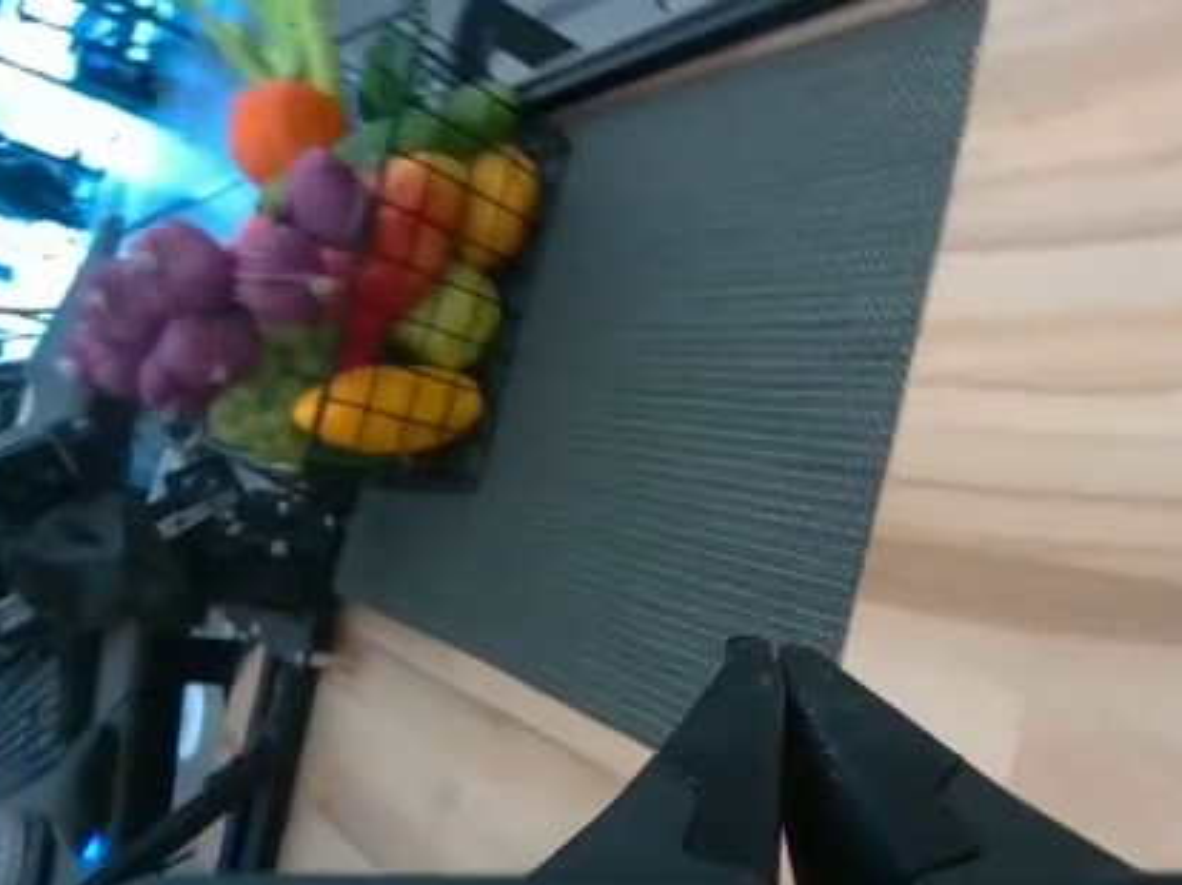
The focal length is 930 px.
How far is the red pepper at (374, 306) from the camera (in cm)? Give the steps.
Actual span ≈ 5.0 cm
Edges: (331, 312), (414, 302)
Span in the image = sqrt((414 - 331)^2 + (312 - 302)^2) = 84 px
Depth = focal length * actual span / span in the image = 930 * 5.0 / 84 = 55.4 cm
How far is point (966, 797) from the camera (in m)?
0.068
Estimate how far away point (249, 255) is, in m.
0.492
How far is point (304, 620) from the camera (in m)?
0.721
